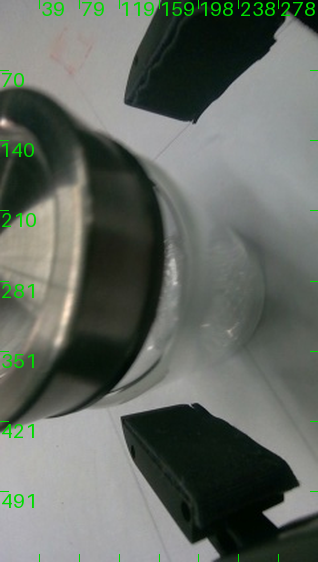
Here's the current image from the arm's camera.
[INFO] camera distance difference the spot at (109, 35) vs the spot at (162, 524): 0.055m
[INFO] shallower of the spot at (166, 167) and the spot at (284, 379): The spot at (284, 379)
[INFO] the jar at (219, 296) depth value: 0.138m
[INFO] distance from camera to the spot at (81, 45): 0.216m
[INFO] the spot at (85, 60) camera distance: 0.212m
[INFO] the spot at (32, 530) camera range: 0.195m
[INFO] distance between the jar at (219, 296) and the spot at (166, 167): 0.082m
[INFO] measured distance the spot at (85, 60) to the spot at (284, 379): 0.250m
